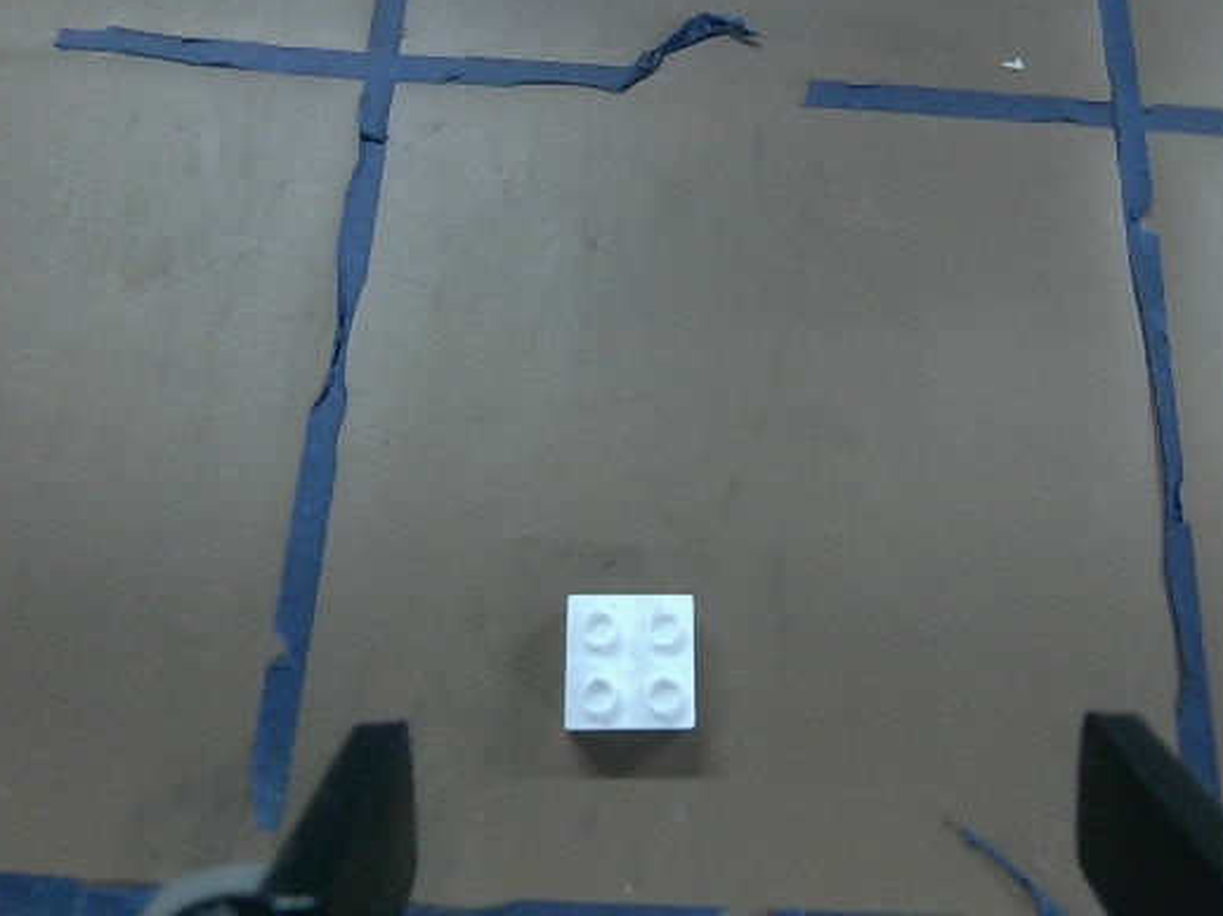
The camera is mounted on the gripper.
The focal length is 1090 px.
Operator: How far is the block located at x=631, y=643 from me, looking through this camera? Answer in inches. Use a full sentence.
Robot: The camera sees the block located at x=631, y=643 at a depth of 10.5 inches.
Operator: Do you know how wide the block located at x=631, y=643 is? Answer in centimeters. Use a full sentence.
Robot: The width of the block located at x=631, y=643 is 3.1 centimeters.
